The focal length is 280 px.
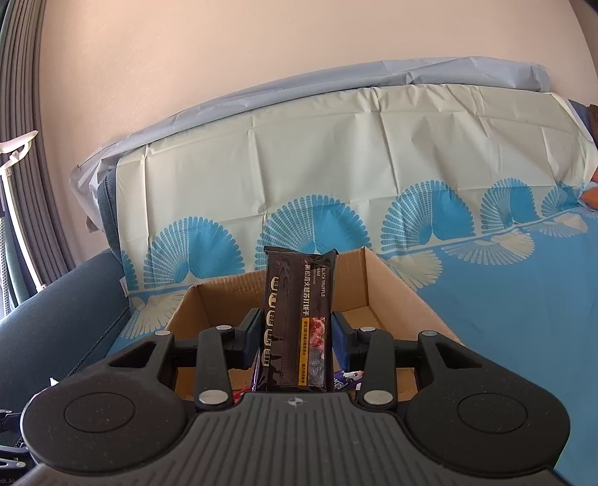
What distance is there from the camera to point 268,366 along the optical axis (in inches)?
4.66

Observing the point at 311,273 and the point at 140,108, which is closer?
the point at 311,273

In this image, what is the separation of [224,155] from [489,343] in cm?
66.4

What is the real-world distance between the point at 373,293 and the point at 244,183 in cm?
40.1

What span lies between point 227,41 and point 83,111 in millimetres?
601

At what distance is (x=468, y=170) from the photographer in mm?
631

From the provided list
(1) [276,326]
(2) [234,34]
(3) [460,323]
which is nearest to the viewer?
(1) [276,326]

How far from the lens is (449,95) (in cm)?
61.5

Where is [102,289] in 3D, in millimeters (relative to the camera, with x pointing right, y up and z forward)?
(-453, -90, 538)

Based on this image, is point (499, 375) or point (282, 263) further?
point (282, 263)

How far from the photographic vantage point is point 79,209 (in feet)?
2.75

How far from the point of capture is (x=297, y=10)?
65.8 centimetres

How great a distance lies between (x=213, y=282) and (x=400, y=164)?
51.1 cm

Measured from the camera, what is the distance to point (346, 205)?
2.149ft

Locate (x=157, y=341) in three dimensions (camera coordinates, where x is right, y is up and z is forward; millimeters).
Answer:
(-46, -30, 82)

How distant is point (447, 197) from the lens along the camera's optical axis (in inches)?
24.69

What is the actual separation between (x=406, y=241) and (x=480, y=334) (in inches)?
13.31

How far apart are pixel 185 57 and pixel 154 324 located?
0.81m

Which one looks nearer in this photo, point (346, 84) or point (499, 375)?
point (499, 375)

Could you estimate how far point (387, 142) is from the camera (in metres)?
0.63

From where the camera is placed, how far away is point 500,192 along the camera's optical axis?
633 mm

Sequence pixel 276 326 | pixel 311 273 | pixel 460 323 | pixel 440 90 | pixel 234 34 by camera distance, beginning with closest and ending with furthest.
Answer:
pixel 276 326 → pixel 311 273 → pixel 460 323 → pixel 440 90 → pixel 234 34

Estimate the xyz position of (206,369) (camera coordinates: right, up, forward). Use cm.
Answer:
(-2.4, -3.2, 6.9)
